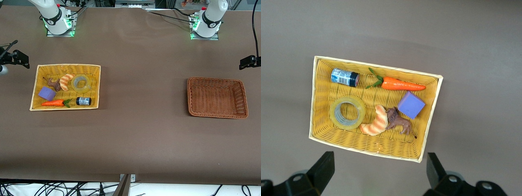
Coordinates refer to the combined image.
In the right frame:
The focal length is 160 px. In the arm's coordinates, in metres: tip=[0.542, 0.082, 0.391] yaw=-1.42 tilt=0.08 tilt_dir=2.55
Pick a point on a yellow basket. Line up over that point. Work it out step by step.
Yellow basket: at (379, 67)
Where the gripper would land: (394, 96)
Offset right in the image ≈ -0.042 m
Offset up in the image ≈ 0.096 m
Image right, in the arm's axes = (cos(yaw), sin(yaw)) = (cos(-1.42), sin(-1.42)) = (0.150, -0.989)
Image up, in the arm's axes = (-sin(yaw), cos(yaw)) = (0.989, 0.150)
Move = offset right × image right + offset up × image up = -0.042 × (0.150, -0.989) + 0.096 × (0.989, 0.150) = (0.089, 0.056) m
New position = tip + move = (0.542, 0.082) + (0.089, 0.056) = (0.631, 0.138) m
Distance to move = √(0.089² + 0.056²) = 0.105 m
Lined up before moving (within 0.02 m)? 0.105 ≥ 0.02, so no
